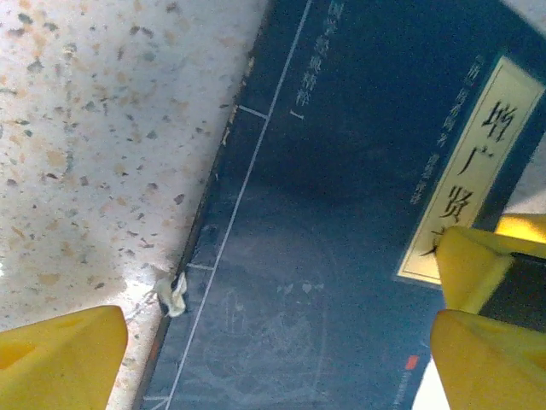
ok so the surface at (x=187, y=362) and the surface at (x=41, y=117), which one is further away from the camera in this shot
surface at (x=187, y=362)
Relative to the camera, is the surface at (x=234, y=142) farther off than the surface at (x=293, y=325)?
Nope.
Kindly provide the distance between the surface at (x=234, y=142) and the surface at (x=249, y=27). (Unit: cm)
3.3
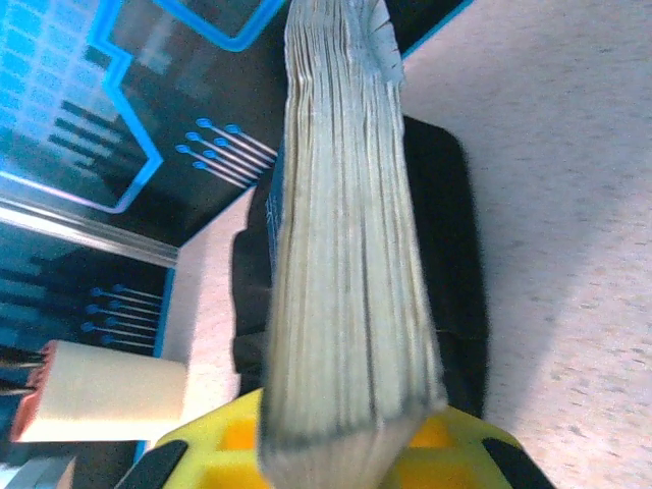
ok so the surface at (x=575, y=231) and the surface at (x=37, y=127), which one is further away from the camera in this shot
surface at (x=37, y=127)
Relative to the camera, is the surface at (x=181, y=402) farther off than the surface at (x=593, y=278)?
Yep.
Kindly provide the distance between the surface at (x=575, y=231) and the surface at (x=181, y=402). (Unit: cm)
60.9
